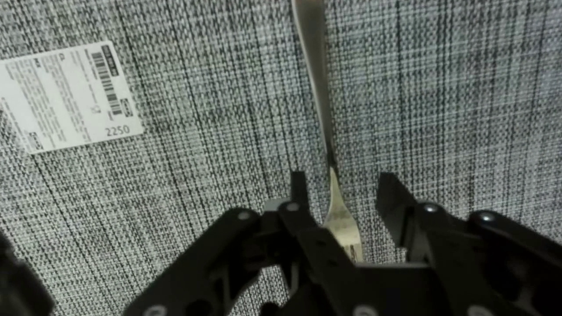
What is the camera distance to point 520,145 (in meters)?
0.171

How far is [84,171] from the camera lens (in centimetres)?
16.4

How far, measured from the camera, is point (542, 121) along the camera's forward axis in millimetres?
167

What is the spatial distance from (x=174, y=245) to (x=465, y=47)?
0.596ft

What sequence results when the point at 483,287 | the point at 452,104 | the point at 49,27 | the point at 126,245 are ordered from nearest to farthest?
1. the point at 483,287
2. the point at 49,27
3. the point at 452,104
4. the point at 126,245

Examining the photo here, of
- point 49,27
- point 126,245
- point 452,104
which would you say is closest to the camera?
point 49,27

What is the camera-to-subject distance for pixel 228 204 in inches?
6.89

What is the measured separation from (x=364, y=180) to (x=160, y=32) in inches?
4.84

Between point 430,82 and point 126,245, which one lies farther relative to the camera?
point 126,245

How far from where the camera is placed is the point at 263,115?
158 mm

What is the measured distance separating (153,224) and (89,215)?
33 millimetres

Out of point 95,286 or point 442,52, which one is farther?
point 95,286

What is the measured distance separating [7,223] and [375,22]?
0.702 ft

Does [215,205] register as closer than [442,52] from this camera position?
No

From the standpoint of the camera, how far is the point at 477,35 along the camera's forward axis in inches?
5.87

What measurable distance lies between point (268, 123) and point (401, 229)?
7.8cm

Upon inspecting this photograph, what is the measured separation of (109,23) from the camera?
140 millimetres

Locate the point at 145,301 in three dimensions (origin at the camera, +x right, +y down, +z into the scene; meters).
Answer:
(-0.034, 0.036, 0.080)

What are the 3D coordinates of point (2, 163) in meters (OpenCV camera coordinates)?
(-0.140, 0.003, 0.161)

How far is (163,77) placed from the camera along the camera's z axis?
0.489ft

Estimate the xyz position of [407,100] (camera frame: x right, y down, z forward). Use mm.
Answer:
(61, -28, 159)

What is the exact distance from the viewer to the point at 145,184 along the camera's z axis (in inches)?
6.61

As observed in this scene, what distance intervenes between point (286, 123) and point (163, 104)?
60mm
